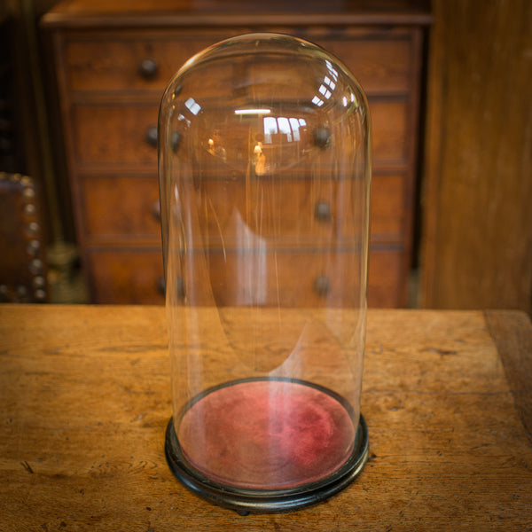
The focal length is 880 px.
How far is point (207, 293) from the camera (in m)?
1.140
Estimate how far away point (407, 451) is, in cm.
100.3
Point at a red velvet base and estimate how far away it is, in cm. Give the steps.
Position in the image: (268, 434)
Edge pixels: (177, 435), (355, 432)
Span in pixels = √((355 - 177)² + (435 - 432)²) = 178 px
Real span ≈ 20.3 cm
Depth = focal length × real span / span in pixels = 880 × 20.3 / 178 = 100.4 cm
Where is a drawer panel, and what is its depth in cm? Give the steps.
Position in the image: (174, 51)
Edge pixels: (65, 59), (410, 59)
Span in pixels = 410 - 65 = 345 px
Real span ≈ 89.8 cm
Depth = focal length × real span / span in pixels = 880 × 89.8 / 345 = 229.1 cm
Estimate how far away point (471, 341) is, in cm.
127.3
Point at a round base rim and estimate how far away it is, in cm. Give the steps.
Position in the image: (261, 496)
Edge pixels: (181, 481), (358, 474)
Span in pixels = √((358 - 181)² + (481 - 474)²) = 177 px
Real span ≈ 18.6 cm
Depth = focal length × real span / span in pixels = 880 × 18.6 / 177 = 92.5 cm
